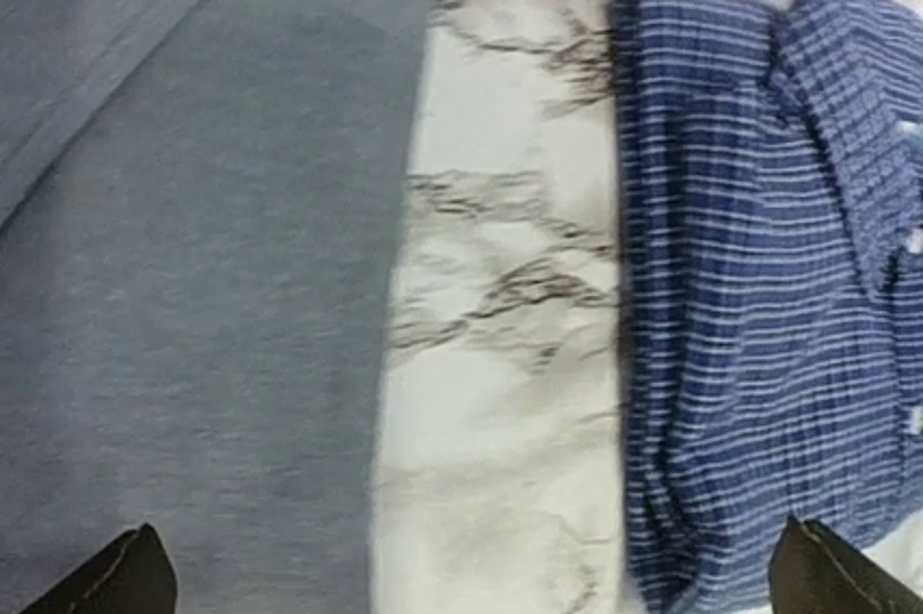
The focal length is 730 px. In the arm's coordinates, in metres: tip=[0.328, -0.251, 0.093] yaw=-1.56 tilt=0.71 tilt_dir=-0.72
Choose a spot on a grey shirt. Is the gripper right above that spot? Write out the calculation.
Grey shirt: pixel (223, 3)
Going straight down, the gripper lands at: (312, 458)
Error right in the image ≈ -0.020 m
Error up in the image ≈ 0.102 m
Image right, in the arm's axes = (cos(yaw), sin(yaw)) = (cos(-1.56), sin(-1.56)) = (0.011, -1.000)
Image up, in the arm's axes = (-sin(yaw), cos(yaw)) = (1.000, 0.011)
Move = error right × image right + error up × image up = -0.020 × (0.011, -1.000) + 0.102 × (1.000, 0.011) = (0.102, 0.021) m
Goal = tip + move = (0.328, -0.251) + (0.102, 0.021) = (0.430, -0.230) m
Length of the move = √(0.102² + 0.021²) = 0.104 m
Lined up (within 0.02 m)? 0.104 ≥ 0.02, so no
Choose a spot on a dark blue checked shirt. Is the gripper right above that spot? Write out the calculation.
Dark blue checked shirt: pixel (828, 292)
Going straight down, the gripper lands at: (312, 458)
Error right in the image ≈ 0.179 m
Error up in the image ≈ 0.028 m
Image right, in the arm's axes = (cos(yaw), sin(yaw)) = (cos(-1.56), sin(-1.56)) = (0.011, -1.000)
Image up, in the arm's axes = (-sin(yaw), cos(yaw)) = (1.000, 0.011)
Move = error right × image right + error up × image up = 0.179 × (0.011, -1.000) + 0.028 × (1.000, 0.011) = (0.030, -0.179) m
Goal = tip + move = (0.328, -0.251) + (0.030, -0.179) = (0.358, -0.430) m
Length of the move = √(0.030² + (-0.179)²) = 0.181 m
Lined up (within 0.02 m)? 0.181 ≥ 0.02, so no
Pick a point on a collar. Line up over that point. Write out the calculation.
Collar: pixel (828, 72)
Going straight down, the gripper lands at: (312, 458)
Error right in the image ≈ 0.171 m
Error up in the image ≈ 0.104 m
Image right, in the arm's axes = (cos(yaw), sin(yaw)) = (cos(-1.56), sin(-1.56)) = (0.011, -1.000)
Image up, in the arm's axes = (-sin(yaw), cos(yaw)) = (1.000, 0.011)
Move = error right × image right + error up × image up = 0.171 × (0.011, -1.000) + 0.104 × (1.000, 0.011) = (0.106, -0.170) m
Goal = tip + move = (0.328, -0.251) + (0.106, -0.170) = (0.434, -0.421) m
Length of the move = √(0.106² + (-0.170)²) = 0.200 m
Lined up before moving (within 0.02 m)? 0.200 ≥ 0.02, so no
